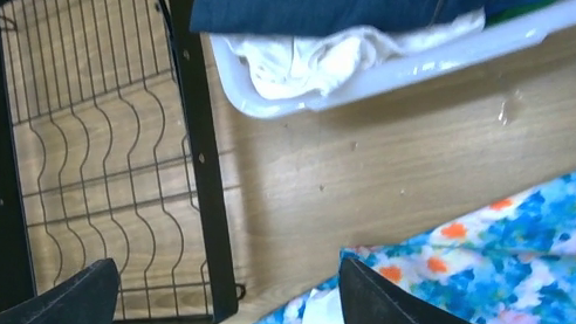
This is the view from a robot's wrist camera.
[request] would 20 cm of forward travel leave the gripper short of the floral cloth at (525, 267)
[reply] No
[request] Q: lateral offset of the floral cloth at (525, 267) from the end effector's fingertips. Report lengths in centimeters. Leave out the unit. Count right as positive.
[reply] 21.5
